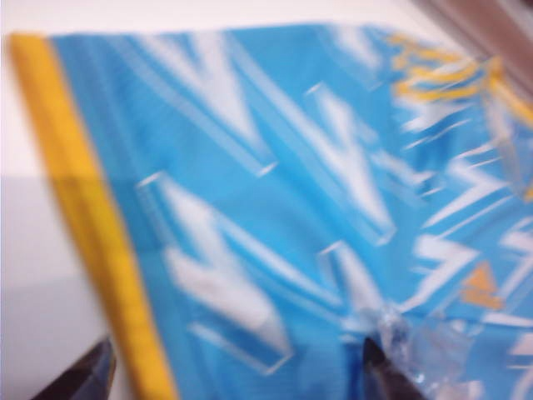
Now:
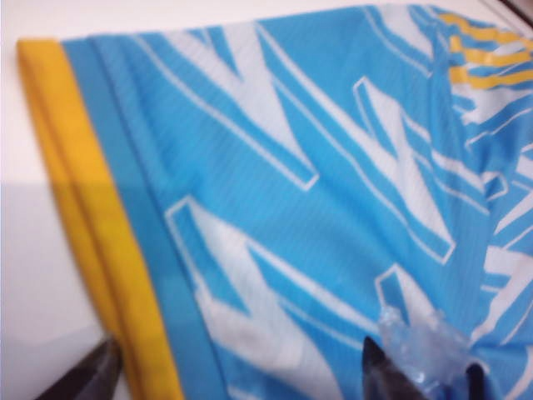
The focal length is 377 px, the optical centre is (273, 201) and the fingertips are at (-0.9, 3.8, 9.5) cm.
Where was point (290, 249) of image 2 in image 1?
[246, 221]
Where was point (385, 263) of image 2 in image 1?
[328, 240]
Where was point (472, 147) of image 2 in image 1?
[414, 149]
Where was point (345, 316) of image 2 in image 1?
[294, 277]
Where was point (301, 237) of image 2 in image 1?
[256, 212]
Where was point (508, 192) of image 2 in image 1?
[443, 190]
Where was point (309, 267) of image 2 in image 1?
[263, 237]
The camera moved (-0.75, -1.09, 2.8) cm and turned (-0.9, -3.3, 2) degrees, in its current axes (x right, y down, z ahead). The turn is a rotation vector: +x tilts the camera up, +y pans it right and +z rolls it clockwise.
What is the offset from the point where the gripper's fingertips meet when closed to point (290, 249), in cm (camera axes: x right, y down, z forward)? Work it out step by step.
In image 1: (246, 221)
Lens distortion: small
With the camera's turn undone = (246, 221) rotated by (0.9, 3.3, -2) degrees = (268, 216)
Disparity in y = 216 - 249 = -33 px
Pixels from centre = 216 - 201 = 15 px
Depth = (focal length · move down - pixels from centre · move ahead) / disparity = (377 · (-1.09) - 15 · 2.8) / (-33) = (-410.93 - 42) / (-33) = -452.93 / (-33) = 13.7 cm
Right of the camera = (x - centre x) · depth / focal length = (290 - 273) · 13.7 / 377 = 0.6 cm
Down from the camera = (y - centre y) · depth / focal length = (249 - 201) · 13.7 / 377 = 1.7 cm
From the fingertips = (right, down, depth) - fingertips = (0.6, 1.7, 13.7) - (-0.9, 3.8, 9.5) = (1.5, -2.1, 4.2) cm
If I closed now, would that point be between the fingertips? no
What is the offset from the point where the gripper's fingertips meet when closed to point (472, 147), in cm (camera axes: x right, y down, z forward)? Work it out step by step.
In image 1: (414, 149)
Lens distortion: small
With the camera's turn undone = (414, 149) rotated by (0.9, 3.3, -2) degrees = (438, 136)
Disparity in x = 438 - 472 = -34 px
Pixels from centre = 438 - 273 = 165 px
Depth = (focal length · move right - pixels from centre · move ahead) / disparity = (377 · (-0.75) - 165 · 2.8) / (-34) = (-282.75 - 462) / (-34) = -744.75 / (-34) = 21.9 cm
Right of the camera = (x - centre x) · depth / focal length = (472 - 273) · 21.9 / 377 = 11.6 cm
Down from the camera = (y - centre y) · depth / focal length = (147 - 201) · 21.9 / 377 = -3.1 cm
From the fingertips = (right, down, depth) - fingertips = (11.6, -3.1, 21.9) - (-0.9, 3.8, 9.5) = (12.5, -6.9, 12.4) cm
If I closed now, would that point be between the fingertips? no
